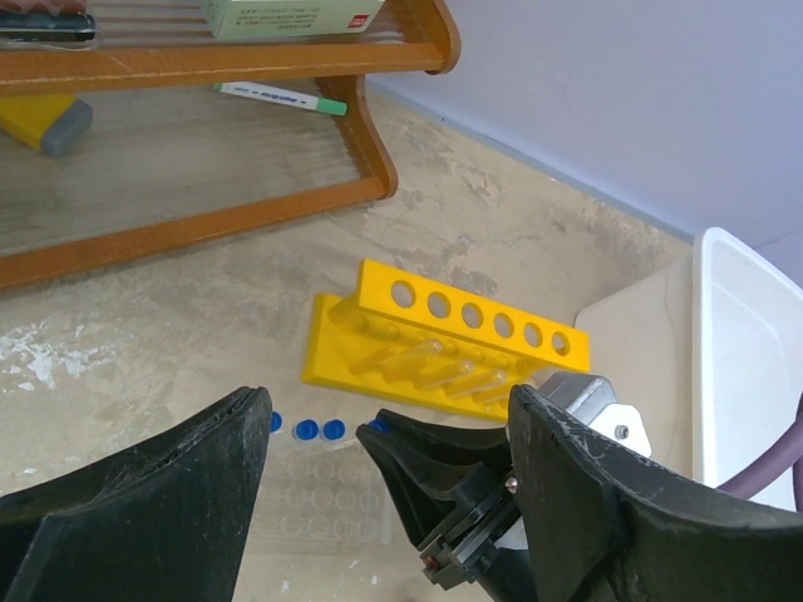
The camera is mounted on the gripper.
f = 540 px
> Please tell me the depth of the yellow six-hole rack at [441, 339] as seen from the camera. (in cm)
43.2 cm.
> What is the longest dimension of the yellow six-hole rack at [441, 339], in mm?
242 mm.
